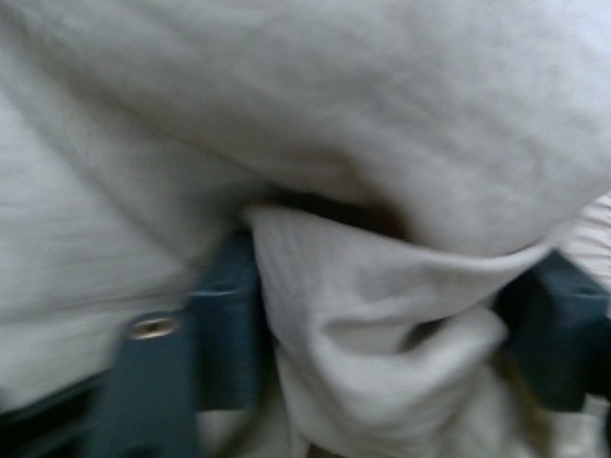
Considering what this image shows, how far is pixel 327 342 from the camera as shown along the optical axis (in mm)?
85

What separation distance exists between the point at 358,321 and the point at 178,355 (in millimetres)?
34

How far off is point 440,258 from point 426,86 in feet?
0.109

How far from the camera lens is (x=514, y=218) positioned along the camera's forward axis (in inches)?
3.19

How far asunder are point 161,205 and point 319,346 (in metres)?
0.055

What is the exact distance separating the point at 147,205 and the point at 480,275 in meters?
0.081

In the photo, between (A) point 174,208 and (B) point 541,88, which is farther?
(A) point 174,208

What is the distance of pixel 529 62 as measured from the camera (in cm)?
7.6

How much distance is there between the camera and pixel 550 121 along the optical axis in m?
0.077

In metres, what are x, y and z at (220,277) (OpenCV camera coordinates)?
(-0.017, 0.010, 0.088)

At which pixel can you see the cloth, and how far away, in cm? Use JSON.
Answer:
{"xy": [365, 315], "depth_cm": 8.3}

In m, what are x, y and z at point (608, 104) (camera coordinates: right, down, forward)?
(0.061, -0.025, 0.078)

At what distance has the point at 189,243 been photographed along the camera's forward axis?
11.3 cm

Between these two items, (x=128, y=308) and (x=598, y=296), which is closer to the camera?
(x=598, y=296)

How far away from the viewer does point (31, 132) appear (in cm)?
11.2

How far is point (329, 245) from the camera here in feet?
0.283

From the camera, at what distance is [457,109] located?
0.250ft
